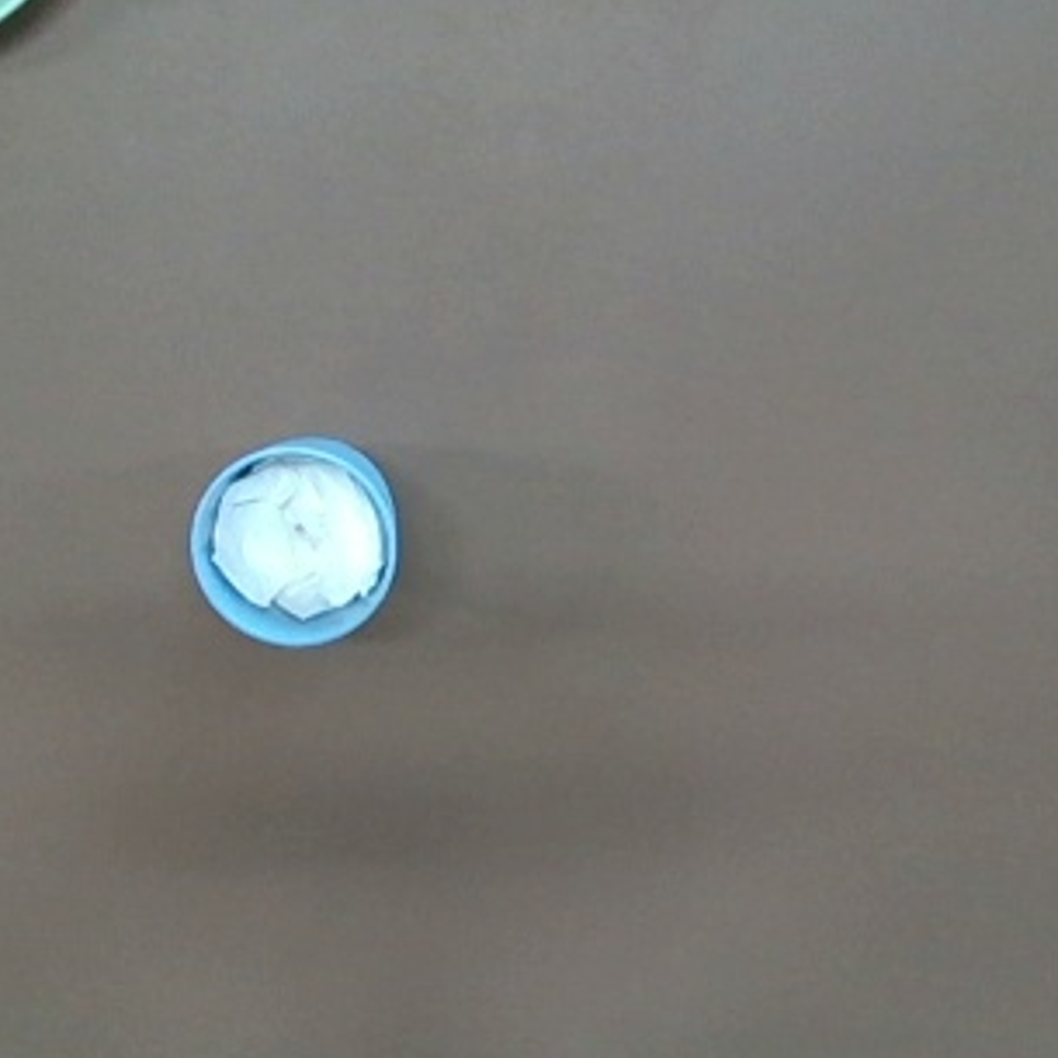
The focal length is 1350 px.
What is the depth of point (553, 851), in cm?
66.5
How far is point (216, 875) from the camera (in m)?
0.666
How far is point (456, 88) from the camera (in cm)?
57.4
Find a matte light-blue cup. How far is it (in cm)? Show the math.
Location: (265, 626)
Edge pixels: (192, 542), (397, 542)
Span in pixels = 397 − 192 = 205 px
Real span ≈ 8.1 cm
Depth = focal length × real span ÷ span in pixels = 1350 × 8.1 ÷ 205 = 53.3 cm
